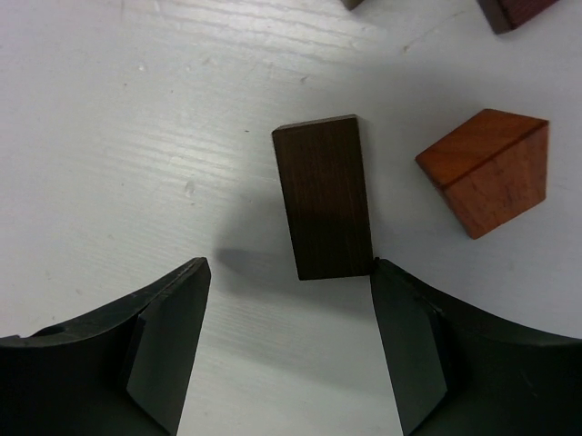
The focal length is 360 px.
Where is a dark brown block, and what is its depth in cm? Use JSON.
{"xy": [318, 153], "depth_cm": 12.2}
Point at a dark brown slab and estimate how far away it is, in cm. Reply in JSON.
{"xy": [506, 15], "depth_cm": 10.2}
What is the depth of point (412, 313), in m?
0.098
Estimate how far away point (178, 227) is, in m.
0.157
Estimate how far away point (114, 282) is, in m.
0.174
